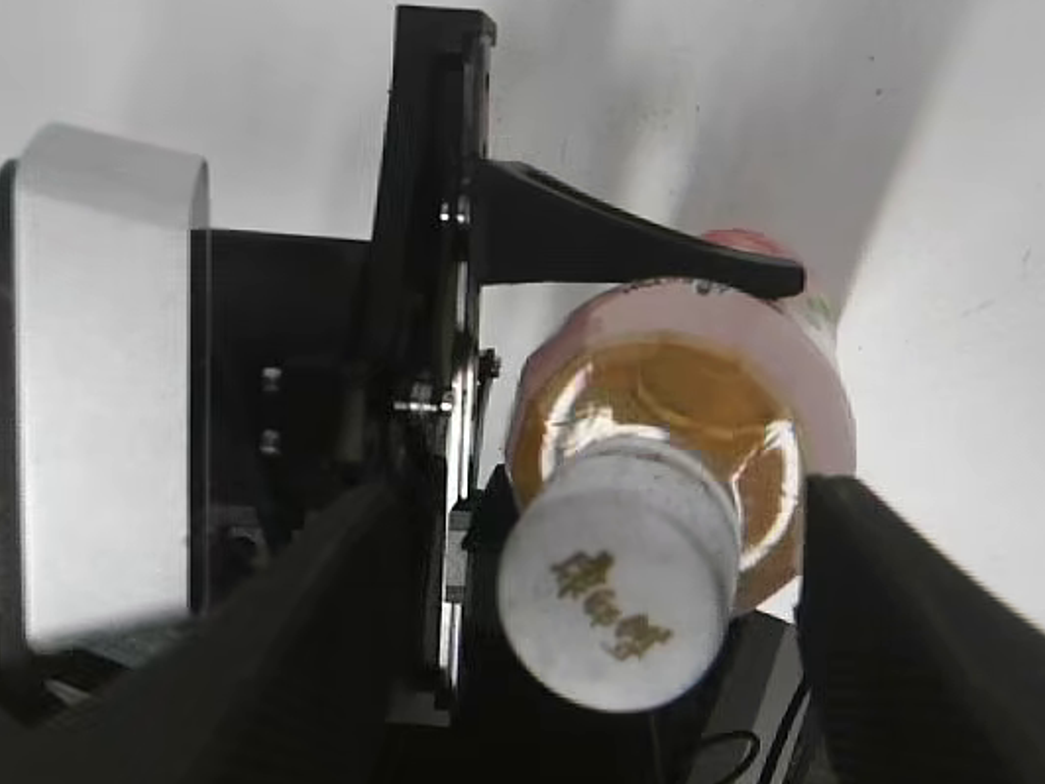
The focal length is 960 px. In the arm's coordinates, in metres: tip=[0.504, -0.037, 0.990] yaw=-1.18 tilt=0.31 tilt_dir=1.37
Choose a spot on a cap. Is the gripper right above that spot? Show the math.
Cap: at (619, 580)
Where the gripper would land: (602, 553)
Error right in the picture ~ 0.004 m
Error up in the picture ~ 0.002 m
Picture right, in the arm's axes = (cos(yaw), sin(yaw)) = (cos(-1.18), sin(-1.18)) = (0.381, -0.925)
Picture up, in the arm's axes = (-sin(yaw), cos(yaw)) = (0.925, 0.381)
Move = error right * picture right + error up * picture up = 0.004 * (0.381, -0.925) + 0.002 * (0.925, 0.381) = (0.003, -0.003) m
Goal = tip + move = (0.504, -0.037) + (0.003, -0.003) = (0.507, -0.040) m
Length of the move = sqrt(0.003**2 + (-0.003)**2) = 0.004 m
Lined up (within 0.02 m)? 0.004 < 0.02, so yes
